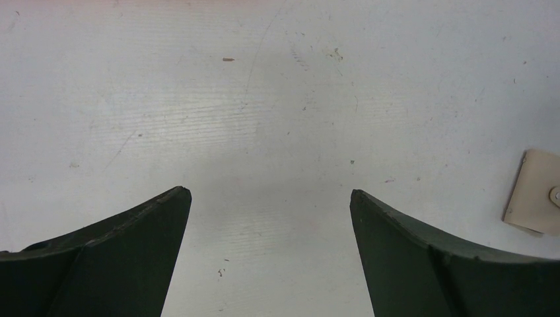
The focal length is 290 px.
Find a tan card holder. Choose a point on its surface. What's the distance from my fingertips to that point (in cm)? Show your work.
Where the fingertips would meet: at (268, 194), depth ≈ 14.9 cm
Tan card holder: at (533, 207), depth ≈ 39.9 cm
Forward = object depth - fingertip depth = 39.9 - 14.9 = 25.0 cm
Right of the fingertips ≈ 36.6 cm
Down from the fingertips ≈ 4.8 cm
Straight-line distance = √(forward² + right² + down²) = √(25.0² + 36.6² + 4.8²) = 44.6 cm
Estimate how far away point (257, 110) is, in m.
0.322
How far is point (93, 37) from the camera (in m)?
0.287
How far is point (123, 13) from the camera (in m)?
0.291
